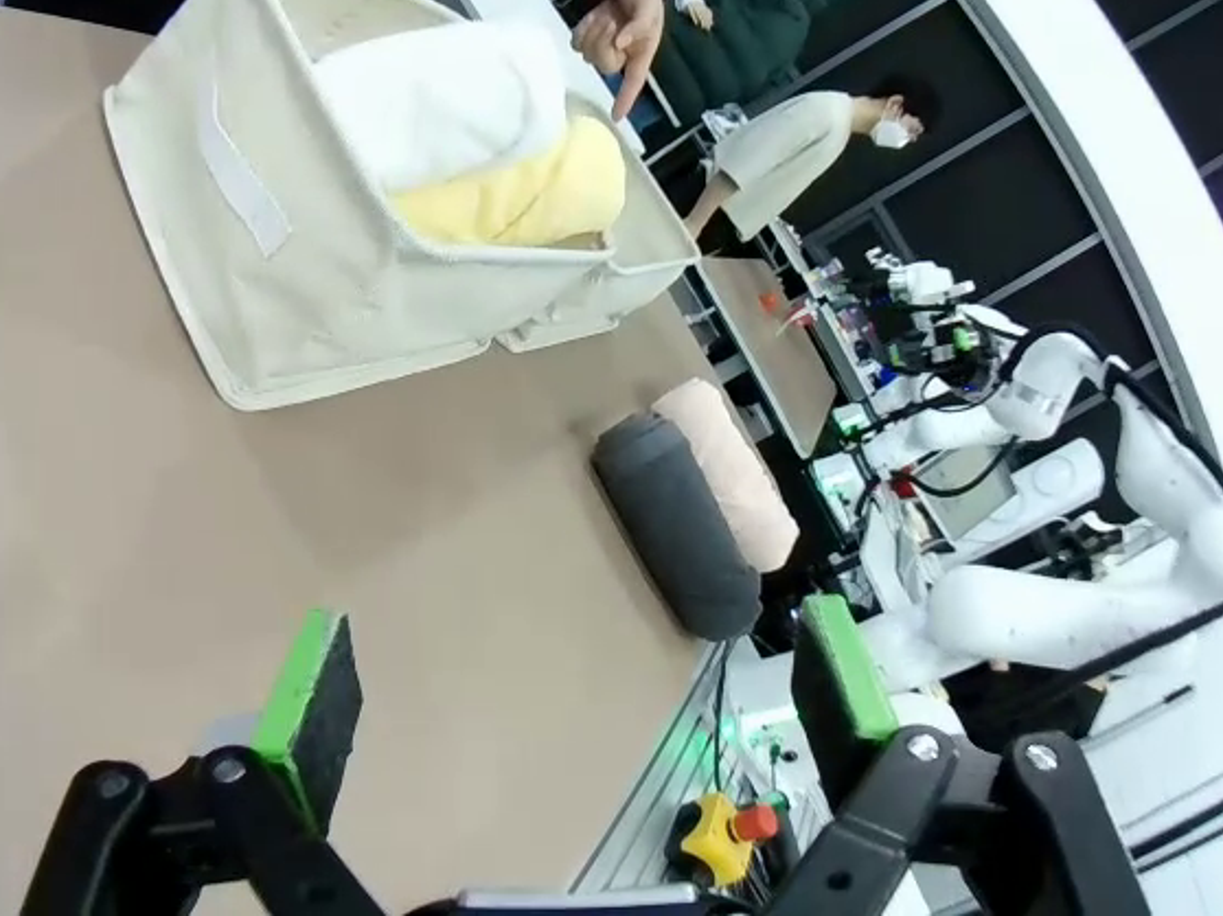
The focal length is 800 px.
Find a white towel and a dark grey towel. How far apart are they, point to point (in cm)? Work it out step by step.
White towel: at (456, 99), depth ≈ 39.7 cm
Dark grey towel: at (649, 476), depth ≈ 64.1 cm
Difference across the image ≈ 25.3 cm
Depth difference = 64.1 - 39.7 = 24.4 cm
Distance = sqrt(difference across the image^2 + depth difference^2) = sqrt(25.3^2 + 24.4^2) = 35.1 cm
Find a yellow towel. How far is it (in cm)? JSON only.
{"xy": [557, 193], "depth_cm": 50.5}
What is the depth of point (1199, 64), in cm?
278.3
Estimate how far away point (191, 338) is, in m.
0.370
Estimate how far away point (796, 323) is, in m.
2.557
